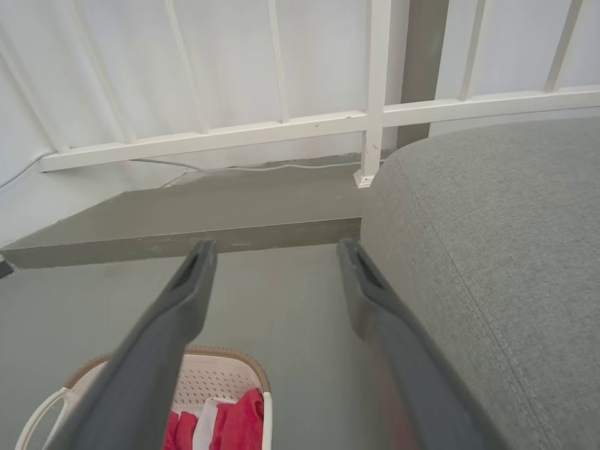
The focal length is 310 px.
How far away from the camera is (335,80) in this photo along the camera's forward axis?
0.88 m

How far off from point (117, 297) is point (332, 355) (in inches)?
19.40

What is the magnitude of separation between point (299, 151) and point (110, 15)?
60.9cm

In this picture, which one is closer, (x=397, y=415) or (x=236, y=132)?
(x=397, y=415)

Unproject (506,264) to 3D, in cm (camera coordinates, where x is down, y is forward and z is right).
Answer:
(2.8, 23.2, 14.7)

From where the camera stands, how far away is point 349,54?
0.83 m

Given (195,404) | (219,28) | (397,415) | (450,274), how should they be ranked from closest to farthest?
1. (397,415)
2. (450,274)
3. (195,404)
4. (219,28)

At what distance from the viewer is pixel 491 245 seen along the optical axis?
0.25m

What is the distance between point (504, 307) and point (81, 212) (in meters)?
0.99

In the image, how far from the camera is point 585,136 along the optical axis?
321 mm

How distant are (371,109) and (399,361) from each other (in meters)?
0.69

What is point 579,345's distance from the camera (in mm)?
177

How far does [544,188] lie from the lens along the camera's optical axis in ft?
0.89

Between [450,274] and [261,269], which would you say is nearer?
[450,274]

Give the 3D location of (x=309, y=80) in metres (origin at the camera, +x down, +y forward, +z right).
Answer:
(-0.411, 0.871, 0.028)

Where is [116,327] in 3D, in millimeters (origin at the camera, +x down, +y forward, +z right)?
(214, 592, -378)

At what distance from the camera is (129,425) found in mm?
53

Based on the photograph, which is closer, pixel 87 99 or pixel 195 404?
pixel 195 404

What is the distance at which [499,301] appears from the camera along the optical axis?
21.6 cm

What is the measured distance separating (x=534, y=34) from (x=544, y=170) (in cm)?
60.6

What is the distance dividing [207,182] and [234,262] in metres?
0.31

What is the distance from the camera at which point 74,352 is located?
21.76 inches

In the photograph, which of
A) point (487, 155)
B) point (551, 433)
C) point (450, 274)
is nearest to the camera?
point (551, 433)
